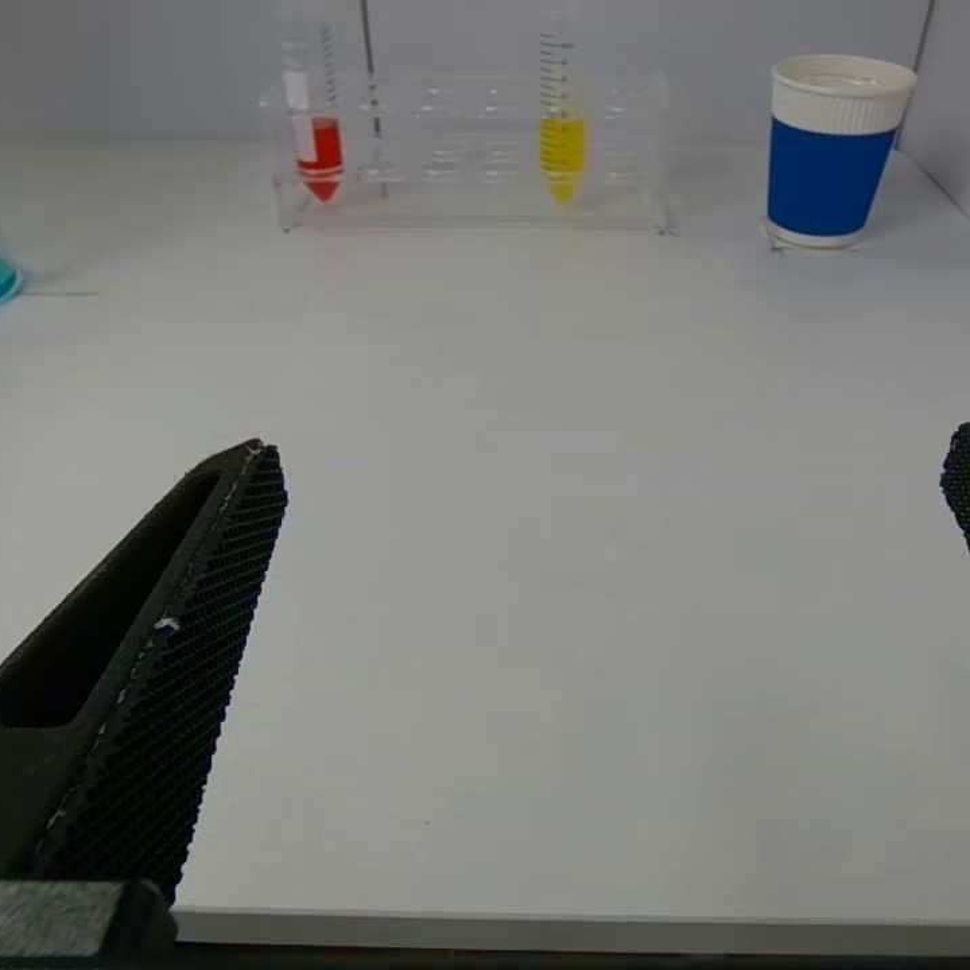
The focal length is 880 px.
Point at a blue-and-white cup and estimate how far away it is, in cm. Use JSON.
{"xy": [842, 96], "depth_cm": 45.5}
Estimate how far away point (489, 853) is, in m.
0.224
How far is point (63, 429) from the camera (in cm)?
37.3
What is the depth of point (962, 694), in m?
0.264
